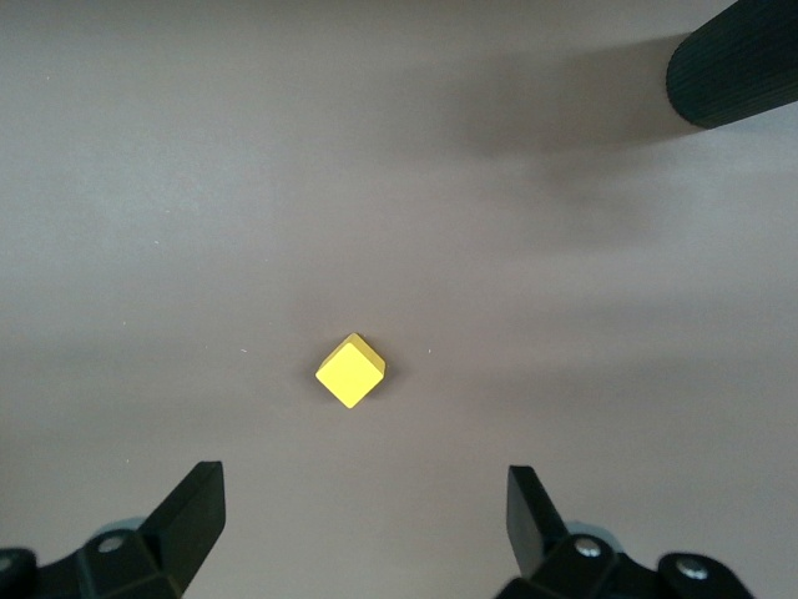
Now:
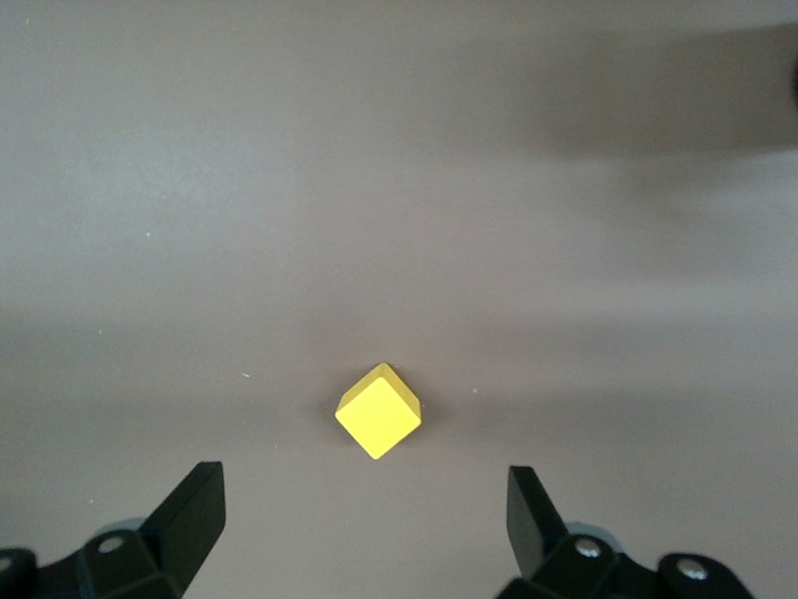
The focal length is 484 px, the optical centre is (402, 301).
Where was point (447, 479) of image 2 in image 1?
[412, 425]
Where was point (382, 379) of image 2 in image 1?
[350, 345]
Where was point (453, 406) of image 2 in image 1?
[412, 365]
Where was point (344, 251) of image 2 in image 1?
[315, 245]
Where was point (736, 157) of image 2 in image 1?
[626, 149]
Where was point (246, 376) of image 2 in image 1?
[244, 351]
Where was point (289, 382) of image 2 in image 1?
[279, 354]
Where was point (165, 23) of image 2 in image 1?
[157, 70]
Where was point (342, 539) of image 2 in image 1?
[331, 479]
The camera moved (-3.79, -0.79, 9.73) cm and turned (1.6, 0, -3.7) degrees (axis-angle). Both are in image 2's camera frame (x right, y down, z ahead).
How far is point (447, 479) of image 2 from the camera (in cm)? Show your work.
Match in image 1: (412, 425)
Lens distortion: small
With the camera's turn undone = (412, 425) rotated by (-1.6, 0, 3.7) degrees = (404, 440)
Disparity in x = 404 - 447 = -43 px
Pixels from centre = 404 - 402 = 2 px
Depth = (focal length * move right - pixels from centre * move ahead) / disparity = (484 * (-3.79) - 2 * 9.73) / (-43) = (-1834.36 - 19.46) / (-43) = -1853.82 / (-43) = 43.1 cm
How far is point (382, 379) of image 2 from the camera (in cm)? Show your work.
Match in image 1: (350, 345)
Lens distortion: small
With the camera's turn undone = (350, 345) rotated by (-1.6, 0, 3.7) degrees = (347, 355)
Disparity in x = 347 - 382 = -35 px
Pixels from centre = 347 - 402 = -55 px
Depth = (focal length * move right - pixels from centre * move ahead) / disparity = (484 * (-3.79) - (-55) * 9.73) / (-35) = (-1834.36 - (-535.15)) / (-35) = -1299.21 / (-35) = 37.1 cm
